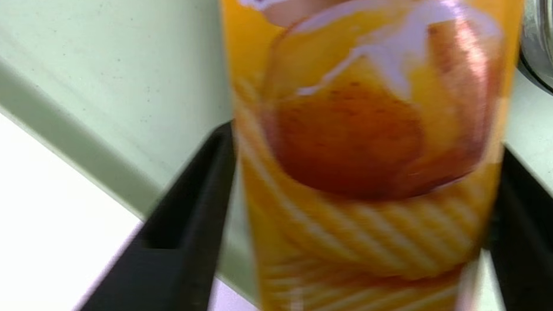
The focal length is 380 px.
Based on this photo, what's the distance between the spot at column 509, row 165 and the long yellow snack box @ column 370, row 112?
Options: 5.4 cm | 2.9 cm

5.4 cm

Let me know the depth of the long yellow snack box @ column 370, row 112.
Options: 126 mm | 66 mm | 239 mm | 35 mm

66 mm

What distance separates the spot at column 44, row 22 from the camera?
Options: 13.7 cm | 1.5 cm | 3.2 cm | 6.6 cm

13.7 cm

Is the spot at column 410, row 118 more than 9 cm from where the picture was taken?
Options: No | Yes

No

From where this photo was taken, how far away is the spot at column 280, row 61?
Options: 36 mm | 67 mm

67 mm

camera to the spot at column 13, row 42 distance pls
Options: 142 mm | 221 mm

142 mm

